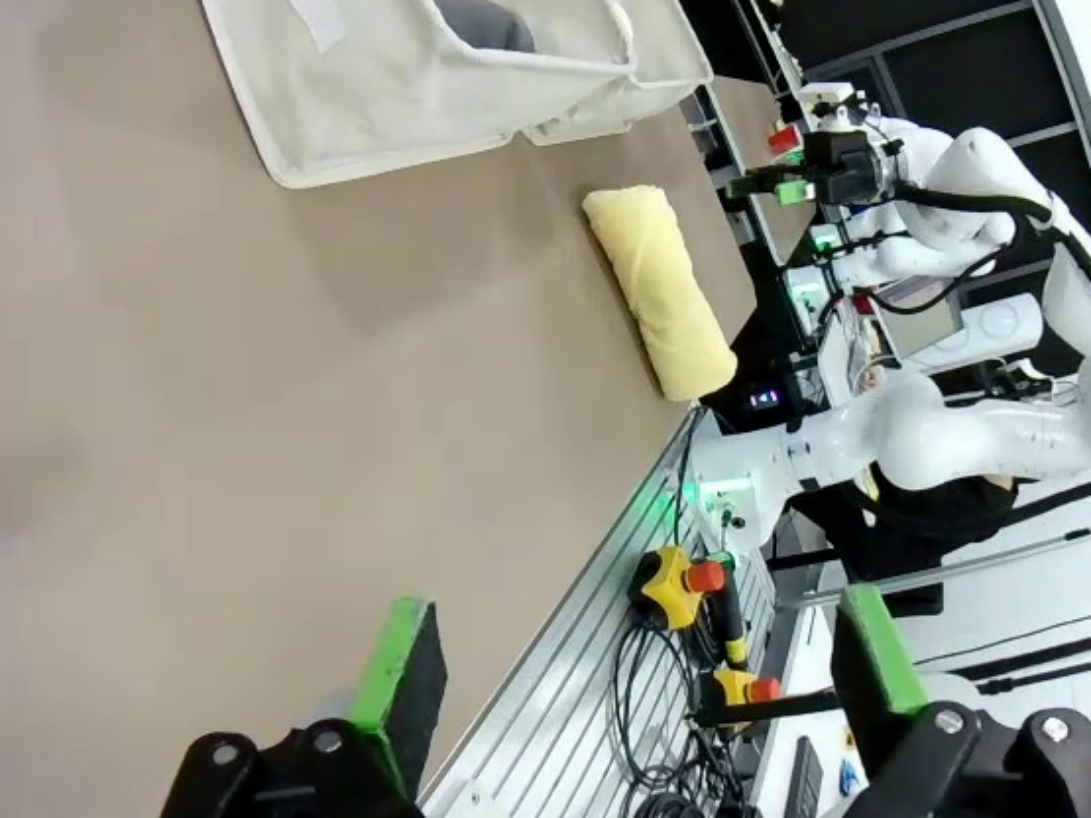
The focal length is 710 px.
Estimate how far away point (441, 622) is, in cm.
38.2
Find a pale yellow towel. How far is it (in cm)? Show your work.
Location: (635, 223)
Edge pixels: (621, 192), (707, 392)
Apparent span = √((707 - 621)² + (392 - 192)²) = 218 px
Physical span ≈ 21.1 cm
Distance = focal length × physical span / apparent span = 710 × 21.1 / 218 = 68.7 cm
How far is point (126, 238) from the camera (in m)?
0.260
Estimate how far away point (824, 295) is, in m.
2.119
